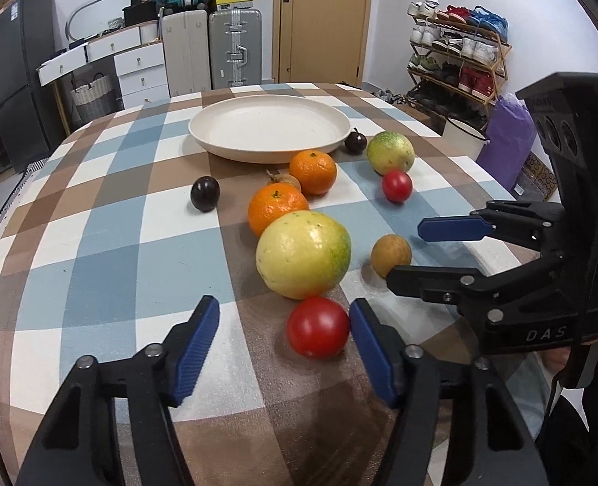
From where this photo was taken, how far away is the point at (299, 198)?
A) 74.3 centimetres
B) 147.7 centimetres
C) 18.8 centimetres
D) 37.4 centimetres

C

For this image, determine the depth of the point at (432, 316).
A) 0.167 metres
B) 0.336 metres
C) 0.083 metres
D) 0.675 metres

A

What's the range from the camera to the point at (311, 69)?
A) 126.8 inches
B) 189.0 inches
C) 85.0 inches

C

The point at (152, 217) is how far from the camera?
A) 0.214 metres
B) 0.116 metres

A

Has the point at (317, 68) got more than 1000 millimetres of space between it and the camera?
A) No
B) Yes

B

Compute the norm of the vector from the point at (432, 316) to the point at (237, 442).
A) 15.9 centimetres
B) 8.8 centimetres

A

